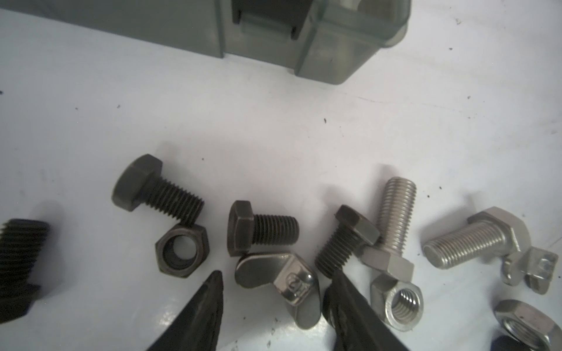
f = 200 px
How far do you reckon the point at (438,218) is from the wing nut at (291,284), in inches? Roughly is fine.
Around 4 in, point to point.
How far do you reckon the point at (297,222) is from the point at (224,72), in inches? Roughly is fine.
Around 3 in, point to point.
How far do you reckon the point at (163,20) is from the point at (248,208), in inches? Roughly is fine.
Around 3 in, point to point.
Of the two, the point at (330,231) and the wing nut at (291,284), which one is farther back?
The point at (330,231) is further.
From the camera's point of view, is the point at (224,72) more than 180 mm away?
no
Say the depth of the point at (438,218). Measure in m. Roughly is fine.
About 0.13 m from the camera.
